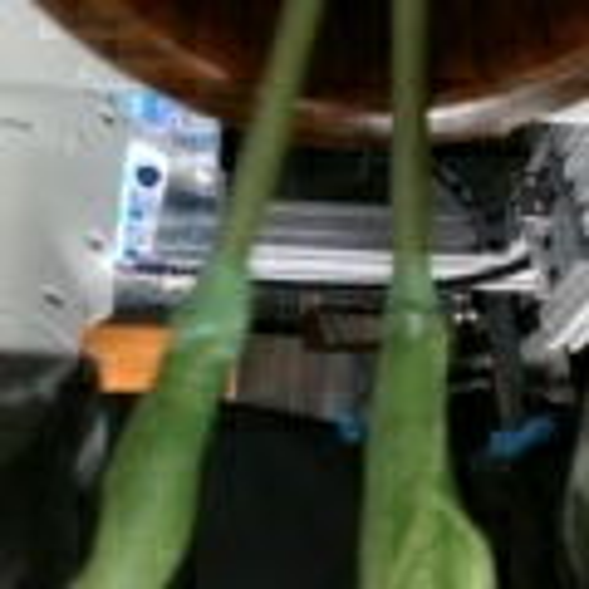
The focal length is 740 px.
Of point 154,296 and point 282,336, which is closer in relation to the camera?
point 154,296

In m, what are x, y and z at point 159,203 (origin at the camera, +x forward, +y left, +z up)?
(0.501, 0.107, 0.077)

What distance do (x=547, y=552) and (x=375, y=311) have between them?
69.5 cm

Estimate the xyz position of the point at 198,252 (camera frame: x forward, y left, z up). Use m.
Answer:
(0.528, 0.085, 0.046)

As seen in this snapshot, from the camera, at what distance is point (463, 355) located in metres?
2.024

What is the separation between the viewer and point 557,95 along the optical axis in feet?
0.305

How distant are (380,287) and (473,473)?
0.666m

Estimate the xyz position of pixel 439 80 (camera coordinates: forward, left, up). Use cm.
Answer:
(9.4, -1.5, 3.0)

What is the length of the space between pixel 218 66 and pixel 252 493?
3.319ft

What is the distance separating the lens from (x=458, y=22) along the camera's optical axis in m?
0.100

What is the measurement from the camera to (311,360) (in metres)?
2.227

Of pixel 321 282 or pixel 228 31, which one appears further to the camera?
pixel 321 282

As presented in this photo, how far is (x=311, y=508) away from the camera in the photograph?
106.3 centimetres

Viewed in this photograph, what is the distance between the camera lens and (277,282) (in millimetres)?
528

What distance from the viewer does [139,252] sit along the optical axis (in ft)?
1.635

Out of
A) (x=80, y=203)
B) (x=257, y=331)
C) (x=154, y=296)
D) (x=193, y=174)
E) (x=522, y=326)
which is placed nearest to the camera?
(x=80, y=203)

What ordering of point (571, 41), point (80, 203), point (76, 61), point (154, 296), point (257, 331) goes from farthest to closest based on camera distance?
point (257, 331) > point (154, 296) > point (80, 203) > point (76, 61) > point (571, 41)

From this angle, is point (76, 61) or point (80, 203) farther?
point (80, 203)

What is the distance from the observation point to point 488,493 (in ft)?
3.692

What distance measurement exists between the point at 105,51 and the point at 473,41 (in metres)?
0.046

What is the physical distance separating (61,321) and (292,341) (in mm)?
1826

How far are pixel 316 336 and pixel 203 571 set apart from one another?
764 millimetres

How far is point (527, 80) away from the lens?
3.61 inches
